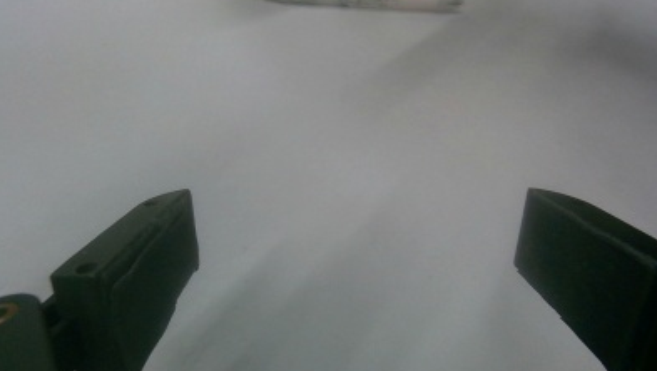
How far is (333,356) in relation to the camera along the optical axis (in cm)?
12.1

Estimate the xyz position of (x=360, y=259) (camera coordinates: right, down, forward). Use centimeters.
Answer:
(1.2, 2.9, 14.3)

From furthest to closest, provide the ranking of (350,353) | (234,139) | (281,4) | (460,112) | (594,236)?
(281,4) → (460,112) → (234,139) → (350,353) → (594,236)

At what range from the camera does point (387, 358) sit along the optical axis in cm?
12.3

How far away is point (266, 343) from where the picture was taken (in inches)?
4.72

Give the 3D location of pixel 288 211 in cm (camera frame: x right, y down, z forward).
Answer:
(-1.7, 1.1, 15.0)

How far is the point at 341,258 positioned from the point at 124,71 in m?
0.146

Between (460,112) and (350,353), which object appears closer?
(350,353)

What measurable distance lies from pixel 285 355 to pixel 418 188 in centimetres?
9.2

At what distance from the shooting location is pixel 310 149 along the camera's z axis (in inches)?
6.74

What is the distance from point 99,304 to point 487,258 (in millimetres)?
140

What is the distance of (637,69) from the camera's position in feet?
0.868

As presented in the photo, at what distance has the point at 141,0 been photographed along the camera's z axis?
8.68 inches

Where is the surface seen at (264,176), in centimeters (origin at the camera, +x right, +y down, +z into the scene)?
(-2.8, -0.4, 15.8)

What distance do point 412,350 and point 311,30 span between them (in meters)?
0.190

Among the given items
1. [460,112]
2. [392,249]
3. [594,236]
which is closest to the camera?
[594,236]

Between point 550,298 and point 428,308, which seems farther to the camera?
point 428,308

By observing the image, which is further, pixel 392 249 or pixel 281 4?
pixel 281 4

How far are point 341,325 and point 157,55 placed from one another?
0.549 feet

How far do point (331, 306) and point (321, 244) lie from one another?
25 mm

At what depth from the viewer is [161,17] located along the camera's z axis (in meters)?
0.213

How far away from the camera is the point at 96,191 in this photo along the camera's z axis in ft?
0.465

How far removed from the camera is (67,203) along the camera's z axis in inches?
5.38
